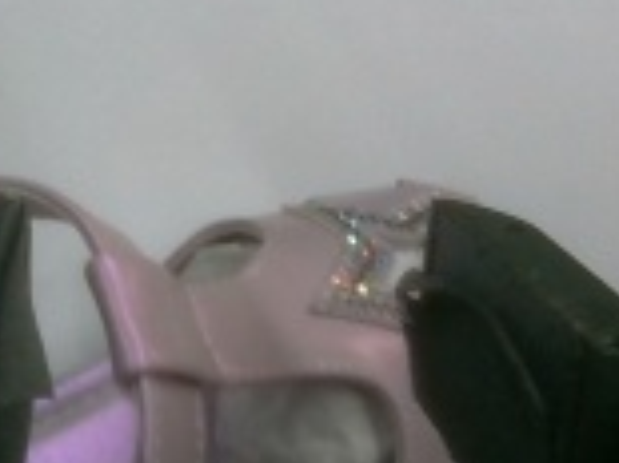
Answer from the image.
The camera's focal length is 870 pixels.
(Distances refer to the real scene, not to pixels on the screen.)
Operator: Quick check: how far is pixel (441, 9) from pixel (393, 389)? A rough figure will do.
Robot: 0.22 m.
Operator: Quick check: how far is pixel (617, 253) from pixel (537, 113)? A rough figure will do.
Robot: 0.05 m.
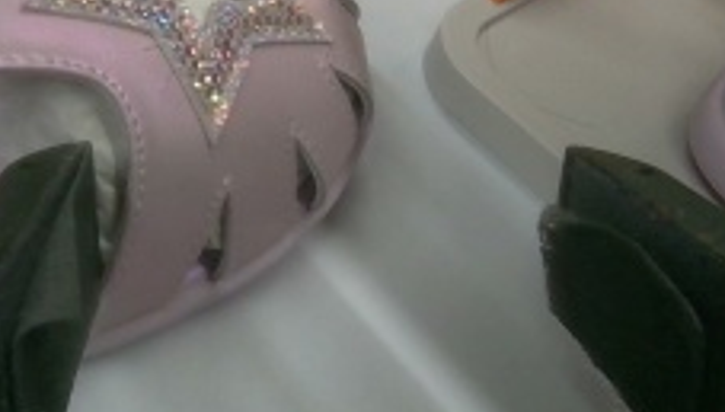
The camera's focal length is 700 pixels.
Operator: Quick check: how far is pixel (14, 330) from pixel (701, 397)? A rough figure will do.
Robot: 0.07 m.
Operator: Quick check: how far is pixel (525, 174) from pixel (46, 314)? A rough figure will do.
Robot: 0.12 m.
